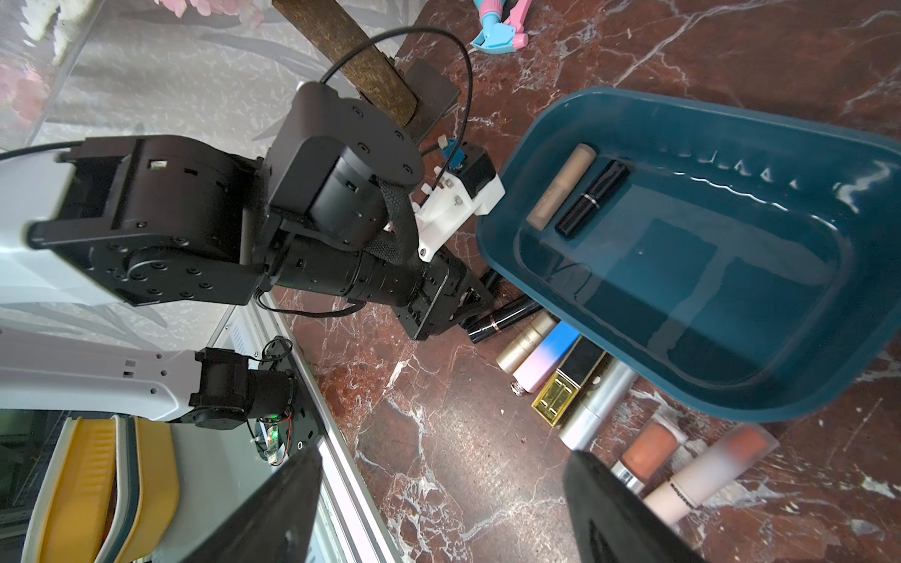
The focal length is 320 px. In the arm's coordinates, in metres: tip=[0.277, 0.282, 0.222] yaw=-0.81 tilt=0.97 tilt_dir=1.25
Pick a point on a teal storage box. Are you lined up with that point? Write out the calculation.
Teal storage box: at (731, 389)
Spot straight below the gripper: (582, 431)
Error right in the image: about 0.096 m
Error up in the image: about 0.027 m
Image right, in the arm's axes = (cos(yaw), sin(yaw)) = (cos(-0.81), sin(-0.81)) = (0.689, -0.724)
Image up, in the arm's axes = (-sin(yaw), cos(yaw)) = (0.724, 0.689)
Move = error right * image right + error up * image up = 0.096 * (0.689, -0.724) + 0.027 * (0.724, 0.689) = (0.086, -0.051) m
Goal = tip + move = (0.277, 0.282) + (0.086, -0.051) = (0.363, 0.231) m
Length of the move = sqrt(0.086^2 + (-0.051)^2) = 0.100 m
Lined up (within 0.02 m)? 0.100 >= 0.02, so no
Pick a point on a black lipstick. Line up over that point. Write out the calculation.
Black lipstick: at (591, 198)
Spot straight below the gripper: (582, 431)
Error right in the image: about 0.034 m
Error up in the image: about 0.183 m
Image right, in the arm's axes = (cos(yaw), sin(yaw)) = (cos(-0.81), sin(-0.81)) = (0.689, -0.724)
Image up, in the arm's axes = (-sin(yaw), cos(yaw)) = (0.724, 0.689)
Move = error right * image right + error up * image up = 0.034 * (0.689, -0.724) + 0.183 * (0.724, 0.689) = (0.156, 0.101) m
Goal = tip + move = (0.277, 0.282) + (0.156, 0.101) = (0.433, 0.383) m
Length of the move = sqrt(0.156^2 + 0.101^2) = 0.186 m
Already lined up (within 0.02 m)? 0.186 >= 0.02, so no
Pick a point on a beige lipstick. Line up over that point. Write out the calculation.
Beige lipstick: at (561, 187)
Spot straight below the gripper: (582, 431)
Error right in the image: about 0.011 m (measured parallel to the ground, though from here the point appears left of the landing spot)
Error up in the image: about 0.204 m
Image right, in the arm's axes = (cos(yaw), sin(yaw)) = (cos(-0.81), sin(-0.81)) = (0.689, -0.724)
Image up, in the arm's axes = (-sin(yaw), cos(yaw)) = (0.724, 0.689)
Move = error right * image right + error up * image up = 0.011 * (0.689, -0.724) + 0.204 * (0.724, 0.689) = (0.155, 0.133) m
Goal = tip + move = (0.277, 0.282) + (0.155, 0.133) = (0.432, 0.415) m
Length of the move = sqrt(0.155^2 + 0.133^2) = 0.204 m
Already lined up (within 0.02 m)? 0.204 >= 0.02, so no
